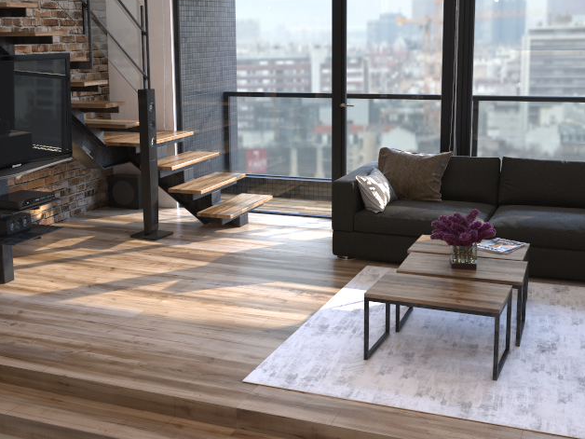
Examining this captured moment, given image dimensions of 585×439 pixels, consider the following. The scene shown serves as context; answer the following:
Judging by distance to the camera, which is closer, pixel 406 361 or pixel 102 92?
pixel 406 361

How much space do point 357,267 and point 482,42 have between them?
2.18 meters

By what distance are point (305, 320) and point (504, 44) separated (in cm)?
308

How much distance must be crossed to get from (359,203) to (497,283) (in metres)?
1.84

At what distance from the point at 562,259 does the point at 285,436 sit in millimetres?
2628

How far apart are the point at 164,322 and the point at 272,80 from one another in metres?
3.17

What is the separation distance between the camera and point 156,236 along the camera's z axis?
6680 mm

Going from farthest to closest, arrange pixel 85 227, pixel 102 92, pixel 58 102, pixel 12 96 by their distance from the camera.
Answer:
pixel 102 92
pixel 85 227
pixel 58 102
pixel 12 96

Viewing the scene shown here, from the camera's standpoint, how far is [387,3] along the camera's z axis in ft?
22.3

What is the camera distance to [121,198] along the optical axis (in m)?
7.82

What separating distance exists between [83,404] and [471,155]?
4042mm

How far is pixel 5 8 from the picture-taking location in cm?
539

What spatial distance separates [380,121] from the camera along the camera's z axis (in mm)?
7037

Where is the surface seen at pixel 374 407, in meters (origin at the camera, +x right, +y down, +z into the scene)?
(0.36, 0.83, 3.69)

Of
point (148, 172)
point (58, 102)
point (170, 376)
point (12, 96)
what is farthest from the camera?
point (148, 172)

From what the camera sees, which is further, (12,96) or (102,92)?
(102,92)

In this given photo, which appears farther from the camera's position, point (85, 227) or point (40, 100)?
point (85, 227)

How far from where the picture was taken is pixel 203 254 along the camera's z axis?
6185 millimetres

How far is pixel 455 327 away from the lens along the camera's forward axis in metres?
4.65

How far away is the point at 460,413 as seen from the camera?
11.9 ft

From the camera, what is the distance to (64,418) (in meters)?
3.79

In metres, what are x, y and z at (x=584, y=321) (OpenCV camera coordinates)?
(1.64, 0.57, 4.76)

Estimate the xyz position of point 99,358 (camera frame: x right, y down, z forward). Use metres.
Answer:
(-0.99, 0.71, 4.23)
